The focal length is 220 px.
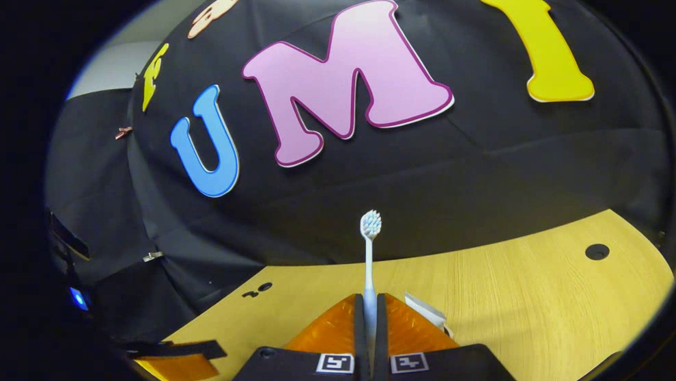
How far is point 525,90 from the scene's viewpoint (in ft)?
0.73

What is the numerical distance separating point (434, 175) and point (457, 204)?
7.9 cm

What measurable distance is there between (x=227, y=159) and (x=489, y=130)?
22.43 inches

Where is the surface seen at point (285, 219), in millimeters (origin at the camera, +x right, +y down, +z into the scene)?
(-137, 84, 548)

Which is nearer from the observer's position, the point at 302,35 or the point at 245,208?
the point at 302,35

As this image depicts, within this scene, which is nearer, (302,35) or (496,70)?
(496,70)

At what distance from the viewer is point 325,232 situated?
52.5 centimetres

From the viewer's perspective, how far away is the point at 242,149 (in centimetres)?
47.7

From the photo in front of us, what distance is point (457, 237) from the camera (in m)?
0.39

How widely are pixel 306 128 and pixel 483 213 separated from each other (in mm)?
382

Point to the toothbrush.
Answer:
(369,266)

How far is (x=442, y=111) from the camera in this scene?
29.9 centimetres

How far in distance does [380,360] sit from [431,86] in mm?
371

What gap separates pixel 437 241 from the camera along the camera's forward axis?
416 millimetres

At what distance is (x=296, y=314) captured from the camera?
0.41m

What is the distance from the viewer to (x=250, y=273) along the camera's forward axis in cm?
80.2

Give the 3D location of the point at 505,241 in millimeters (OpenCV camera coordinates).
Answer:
(331, 115, 334)

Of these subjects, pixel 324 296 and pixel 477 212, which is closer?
pixel 477 212
